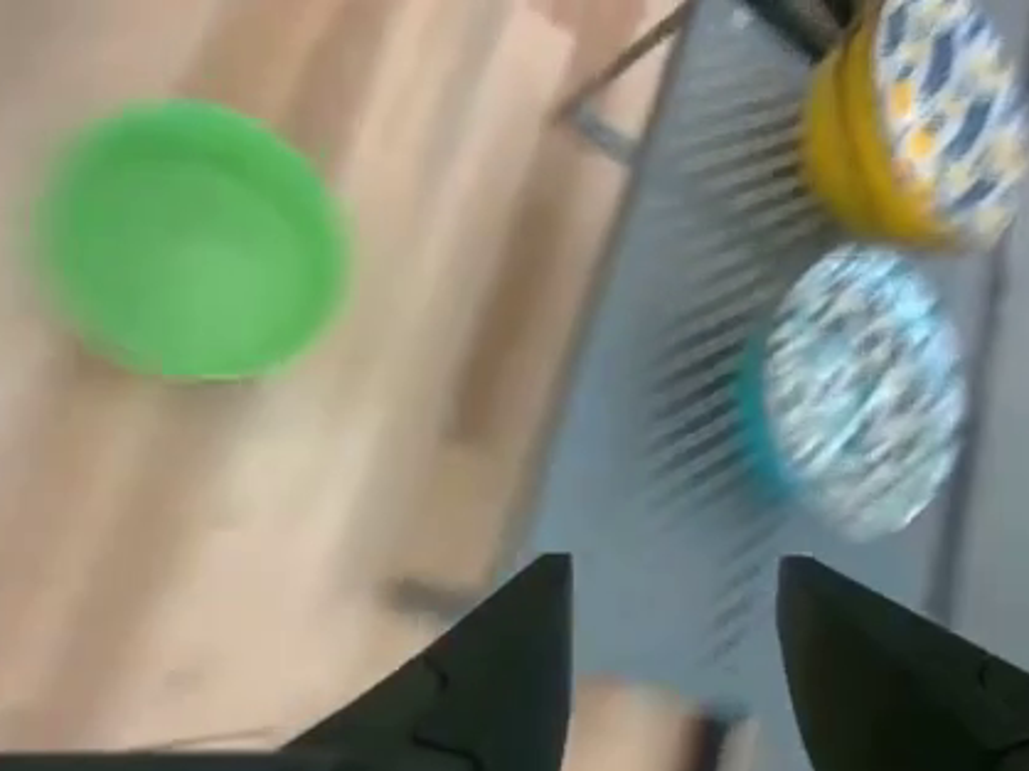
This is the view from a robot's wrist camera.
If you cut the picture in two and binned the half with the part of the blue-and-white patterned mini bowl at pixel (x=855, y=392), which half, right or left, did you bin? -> right
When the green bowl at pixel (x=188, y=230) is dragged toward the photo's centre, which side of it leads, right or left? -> right
